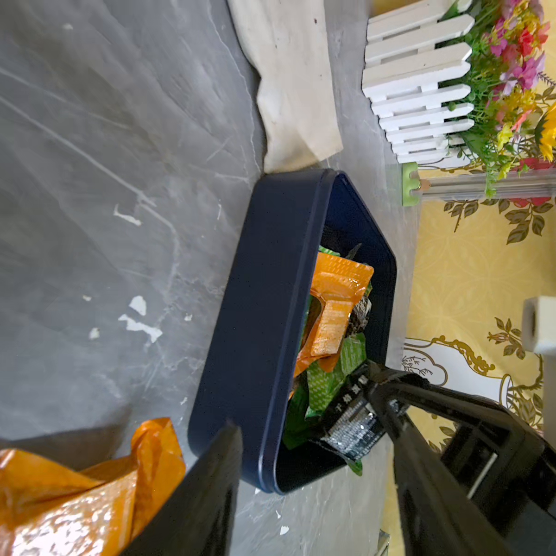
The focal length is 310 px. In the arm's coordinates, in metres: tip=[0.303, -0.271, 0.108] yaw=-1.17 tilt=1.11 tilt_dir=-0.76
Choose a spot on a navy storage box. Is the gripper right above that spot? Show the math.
Navy storage box: pixel (299, 201)
Spot straight below the gripper: (118, 376)
Error right in the picture ≈ 0.093 m
Error up in the picture ≈ 0.080 m
Picture right, in the arm's axes = (cos(yaw), sin(yaw)) = (cos(-1.17), sin(-1.17)) = (0.390, -0.921)
Picture up, in the arm's axes = (-sin(yaw), cos(yaw)) = (0.921, 0.390)
Move = error right * picture right + error up * picture up = 0.093 * (0.390, -0.921) + 0.080 * (0.921, 0.390) = (0.110, -0.054) m
Goal = tip + move = (0.303, -0.271) + (0.110, -0.054) = (0.413, -0.325) m
Length of the move = sqrt(0.110^2 + (-0.054)^2) = 0.123 m
Lined up (within 0.02 m)? 0.123 >= 0.02, so no
